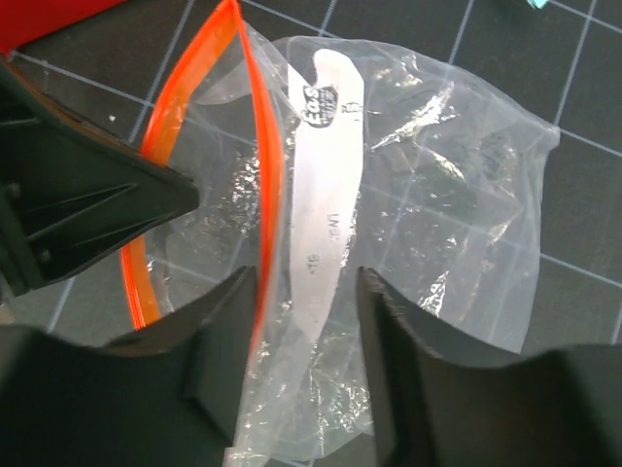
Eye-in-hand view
Looking at the point at (177, 180) and the point at (223, 271), the camera sits closer to the point at (177, 180).
Looking at the point at (2, 188) and the point at (182, 266), the camera sits closer to the point at (2, 188).
The distance from the camera to the point at (538, 241) is 312 mm.
Measured from the camera, the point at (466, 253) is 301 mm away.
The point at (454, 135) lies at roughly 306 mm from the camera.
Measured point to point, the point at (182, 266) and the point at (177, 180) are 120 mm apart.
